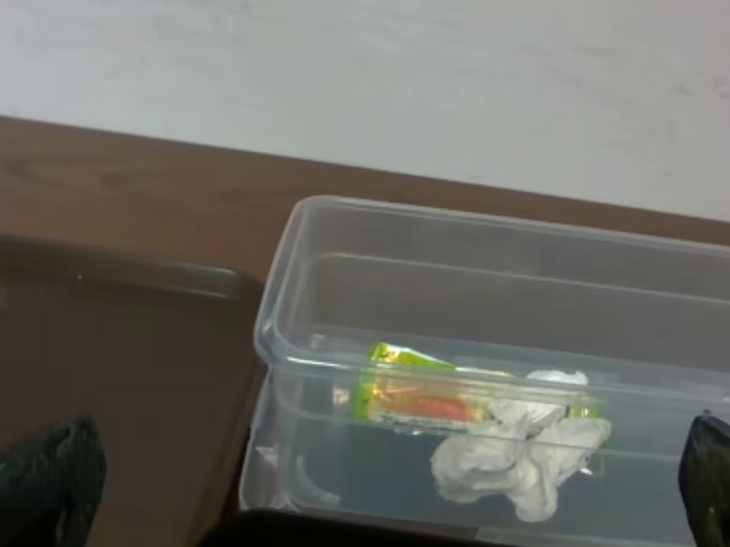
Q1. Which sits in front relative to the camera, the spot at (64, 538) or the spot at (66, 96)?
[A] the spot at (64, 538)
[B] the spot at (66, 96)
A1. A

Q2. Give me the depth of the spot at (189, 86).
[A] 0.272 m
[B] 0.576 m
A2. B

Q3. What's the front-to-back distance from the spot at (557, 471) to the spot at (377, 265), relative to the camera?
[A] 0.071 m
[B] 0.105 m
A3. A

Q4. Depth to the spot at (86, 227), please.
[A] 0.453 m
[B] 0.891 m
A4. A

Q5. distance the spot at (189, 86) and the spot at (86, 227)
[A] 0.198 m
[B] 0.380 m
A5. A

